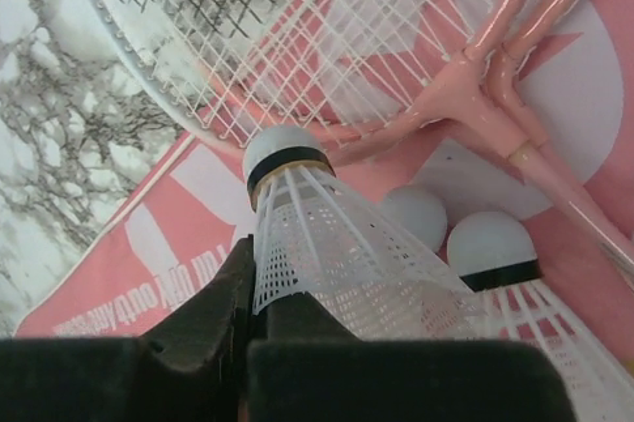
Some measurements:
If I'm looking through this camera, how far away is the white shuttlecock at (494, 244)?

15.1 centimeters.

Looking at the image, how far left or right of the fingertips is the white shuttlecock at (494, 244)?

6.9 centimeters right.

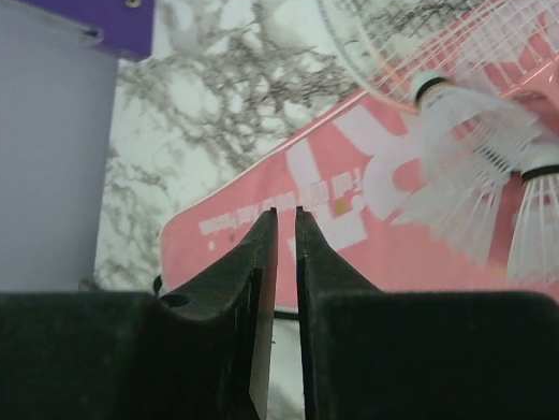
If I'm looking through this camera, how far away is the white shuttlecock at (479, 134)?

25.0 centimeters.

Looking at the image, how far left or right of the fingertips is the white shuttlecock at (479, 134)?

11.1 centimeters right.

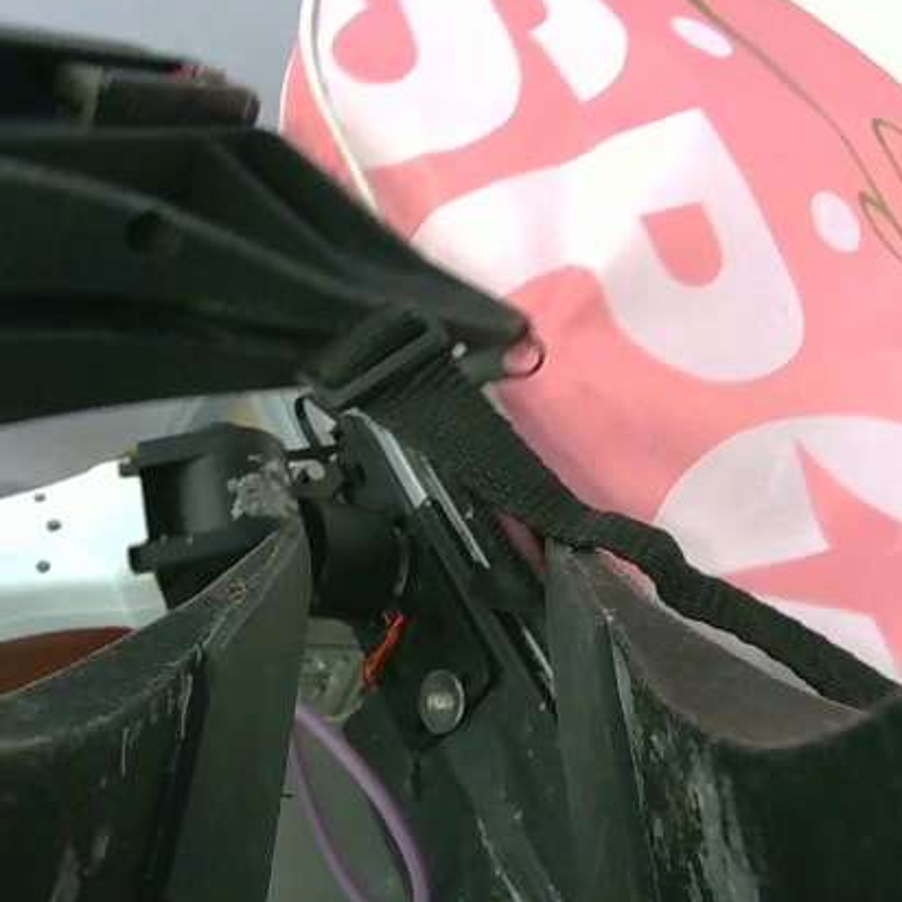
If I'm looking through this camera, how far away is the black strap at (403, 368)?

15.7 centimeters.

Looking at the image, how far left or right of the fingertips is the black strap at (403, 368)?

0.4 centimeters left.

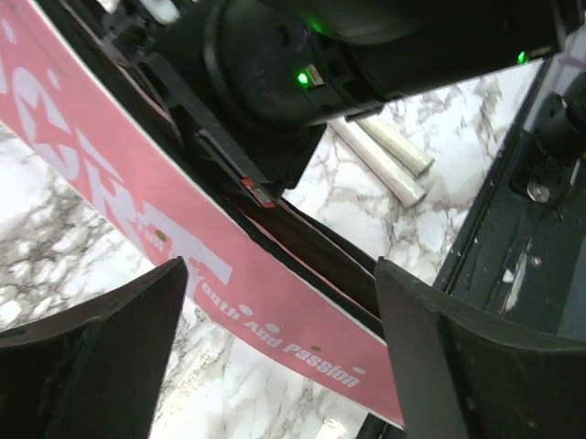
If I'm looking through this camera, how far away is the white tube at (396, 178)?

44.3 centimeters.

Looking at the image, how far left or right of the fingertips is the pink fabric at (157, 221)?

9.5 centimeters left.

